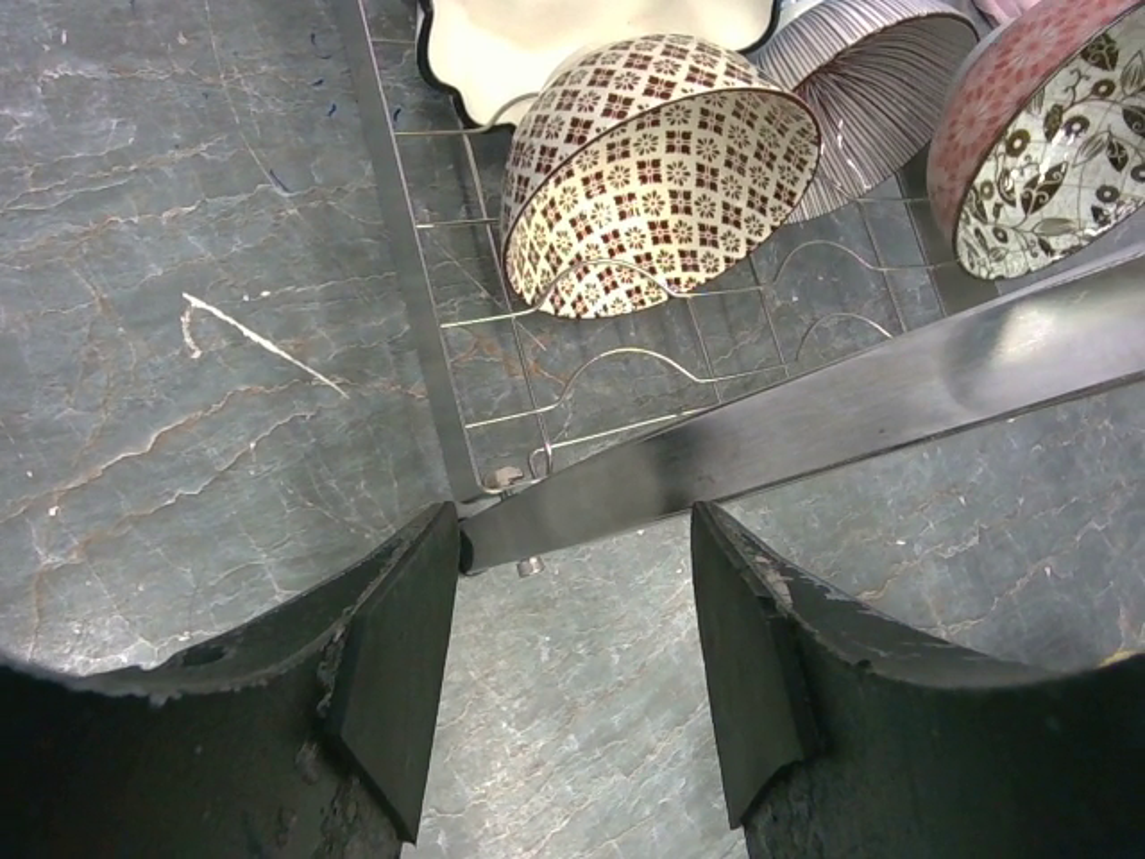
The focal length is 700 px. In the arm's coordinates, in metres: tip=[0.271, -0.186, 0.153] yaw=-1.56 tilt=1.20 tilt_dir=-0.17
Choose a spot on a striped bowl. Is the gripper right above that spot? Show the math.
Striped bowl: at (872, 63)
Where the gripper would land: (427, 571)
Error right in the image ≈ 0.161 m
Error up in the image ≈ 0.215 m
Image right, in the arm's axes = (cos(yaw), sin(yaw)) = (cos(-1.56), sin(-1.56)) = (0.011, -1.000)
Image up, in the arm's axes = (-sin(yaw), cos(yaw)) = (1.000, 0.011)
Move = error right × image right + error up × image up = 0.161 × (0.011, -1.000) + 0.215 × (1.000, 0.011) = (0.217, -0.159) m
Goal = tip + move = (0.271, -0.186) + (0.217, -0.159) = (0.488, -0.345) m
Distance to move = √(0.217² + (-0.159)²) = 0.269 m
Lined up (within 0.02 m)? 0.269 ≥ 0.02, so no
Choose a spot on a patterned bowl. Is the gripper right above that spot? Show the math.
Patterned bowl: at (662, 160)
Where the gripper would land: (427, 571)
Error right in the image ≈ 0.067 m
Error up in the image ≈ 0.153 m
Image right, in the arm's axes = (cos(yaw), sin(yaw)) = (cos(-1.56), sin(-1.56)) = (0.011, -1.000)
Image up, in the arm's axes = (-sin(yaw), cos(yaw)) = (1.000, 0.011)
Move = error right × image right + error up × image up = 0.067 × (0.011, -1.000) + 0.153 × (1.000, 0.011) = (0.154, -0.065) m
Goal = tip + move = (0.271, -0.186) + (0.154, -0.065) = (0.425, -0.251) m
Distance to move = √(0.154² + (-0.065)²) = 0.167 m
Lined up (within 0.02 m)? 0.167 ≥ 0.02, so no
